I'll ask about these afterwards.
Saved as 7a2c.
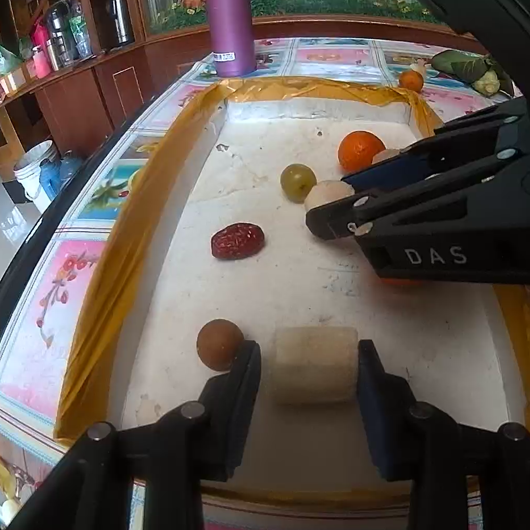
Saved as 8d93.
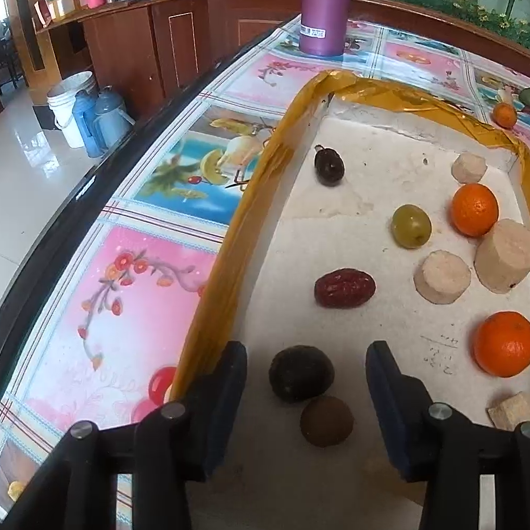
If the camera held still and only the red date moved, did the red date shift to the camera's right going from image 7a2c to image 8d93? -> Yes
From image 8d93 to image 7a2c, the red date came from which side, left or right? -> Right
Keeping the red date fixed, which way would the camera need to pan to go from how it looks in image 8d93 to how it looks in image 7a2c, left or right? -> Right
